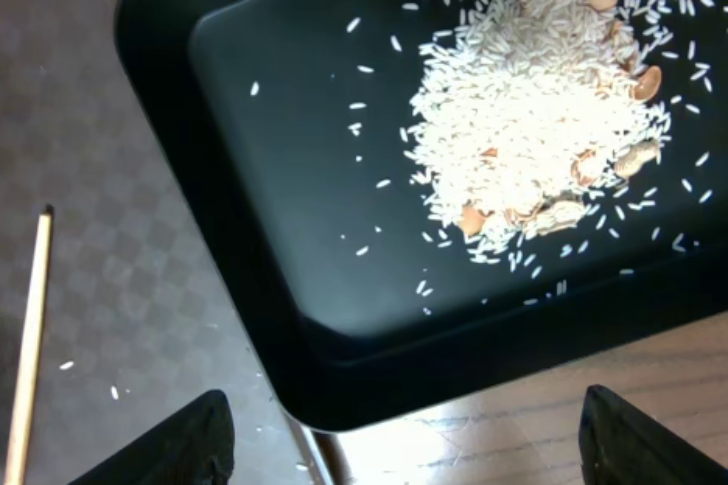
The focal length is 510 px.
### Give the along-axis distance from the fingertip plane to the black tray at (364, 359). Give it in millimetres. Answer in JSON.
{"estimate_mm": 127}

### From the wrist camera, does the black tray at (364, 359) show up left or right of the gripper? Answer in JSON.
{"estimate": "left"}

